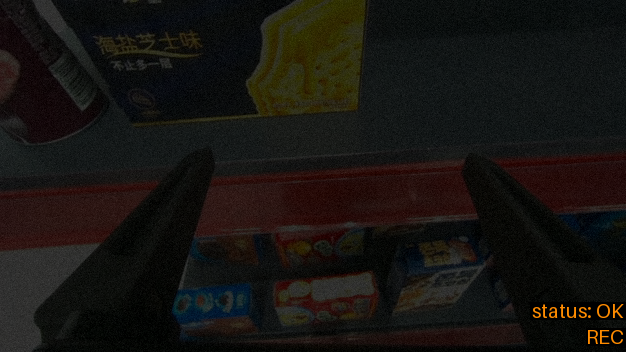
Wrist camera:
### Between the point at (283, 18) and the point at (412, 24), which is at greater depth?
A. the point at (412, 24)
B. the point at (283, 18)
A. the point at (412, 24)

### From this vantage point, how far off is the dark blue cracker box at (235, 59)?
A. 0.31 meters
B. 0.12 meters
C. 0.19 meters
C. 0.19 meters

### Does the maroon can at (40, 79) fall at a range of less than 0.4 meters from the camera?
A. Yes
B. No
A. Yes

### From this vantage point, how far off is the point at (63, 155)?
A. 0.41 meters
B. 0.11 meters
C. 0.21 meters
C. 0.21 meters

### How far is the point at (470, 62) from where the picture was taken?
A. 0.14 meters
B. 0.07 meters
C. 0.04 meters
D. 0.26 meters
D. 0.26 meters

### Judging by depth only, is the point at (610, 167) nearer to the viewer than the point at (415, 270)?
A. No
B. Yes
B. Yes

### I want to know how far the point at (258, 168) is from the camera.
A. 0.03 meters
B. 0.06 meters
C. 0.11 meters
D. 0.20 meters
D. 0.20 meters

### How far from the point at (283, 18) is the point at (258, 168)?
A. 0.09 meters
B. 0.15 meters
A. 0.09 meters

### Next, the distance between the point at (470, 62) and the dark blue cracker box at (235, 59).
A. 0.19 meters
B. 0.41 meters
A. 0.19 meters

